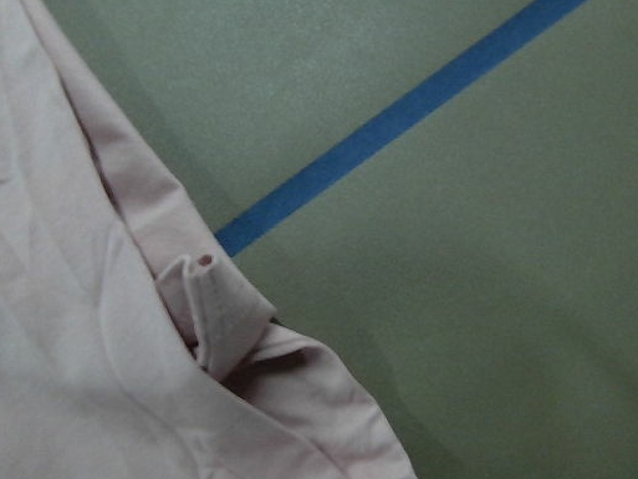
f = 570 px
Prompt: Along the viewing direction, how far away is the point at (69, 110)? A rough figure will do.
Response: 19 cm.

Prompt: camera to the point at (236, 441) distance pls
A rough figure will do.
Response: 18 cm.

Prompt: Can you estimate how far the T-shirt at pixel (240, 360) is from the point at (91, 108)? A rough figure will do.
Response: 10 cm.

